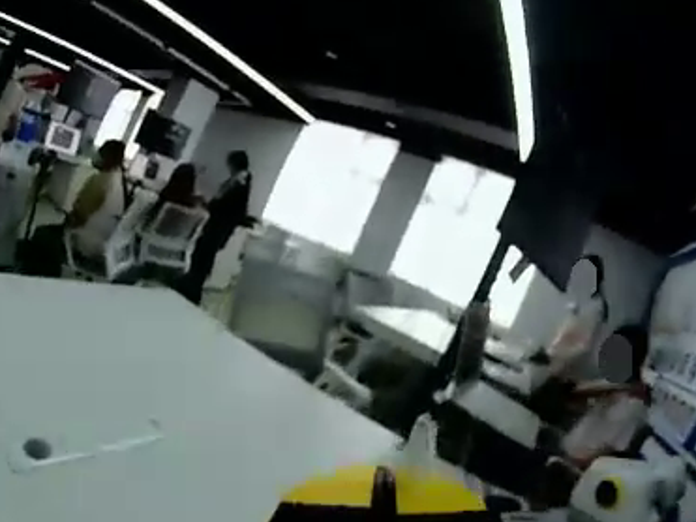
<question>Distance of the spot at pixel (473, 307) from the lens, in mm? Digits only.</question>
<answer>1005</answer>
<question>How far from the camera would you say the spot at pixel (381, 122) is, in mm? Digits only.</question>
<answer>5012</answer>
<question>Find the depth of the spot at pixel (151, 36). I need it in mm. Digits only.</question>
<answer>4090</answer>
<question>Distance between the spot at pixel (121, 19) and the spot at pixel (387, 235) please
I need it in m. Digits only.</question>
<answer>4.441</answer>
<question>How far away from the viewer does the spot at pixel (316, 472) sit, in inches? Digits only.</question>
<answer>23.5</answer>
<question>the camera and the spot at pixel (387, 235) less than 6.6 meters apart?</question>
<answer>yes</answer>
